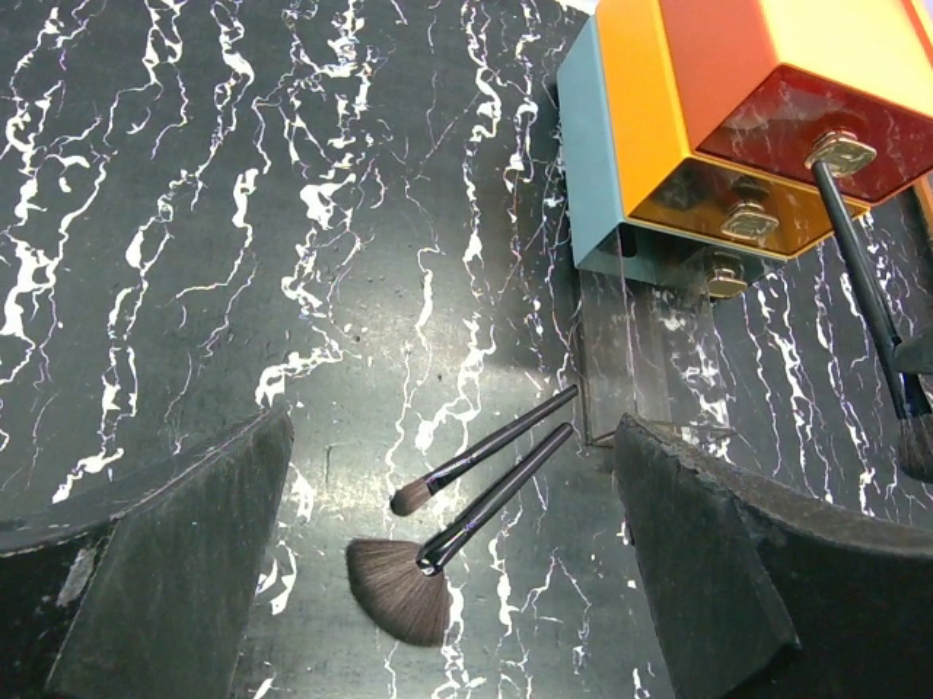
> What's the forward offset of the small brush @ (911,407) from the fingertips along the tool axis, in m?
I'd say 0.072 metres.
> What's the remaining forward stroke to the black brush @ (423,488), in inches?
3.4 inches forward.
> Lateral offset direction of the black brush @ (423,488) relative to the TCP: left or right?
I'm going with left.
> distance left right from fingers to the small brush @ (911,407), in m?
About 0.217 metres to the right, I think.
